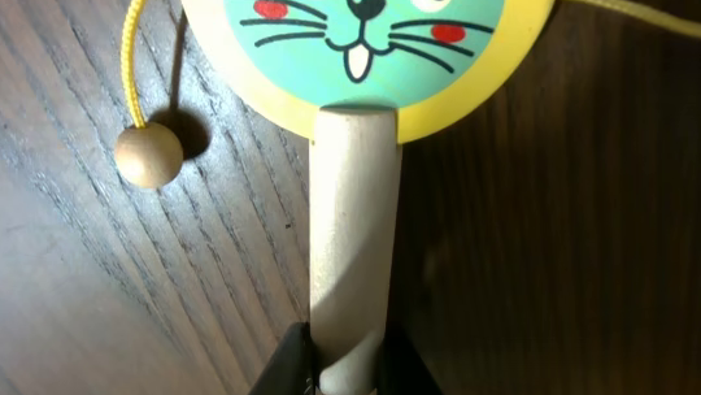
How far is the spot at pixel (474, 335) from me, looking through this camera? 9.5 cm.
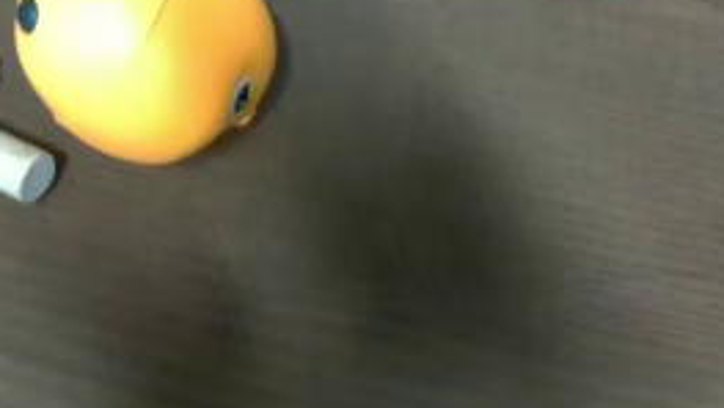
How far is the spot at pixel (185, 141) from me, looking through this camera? 23.7 cm.
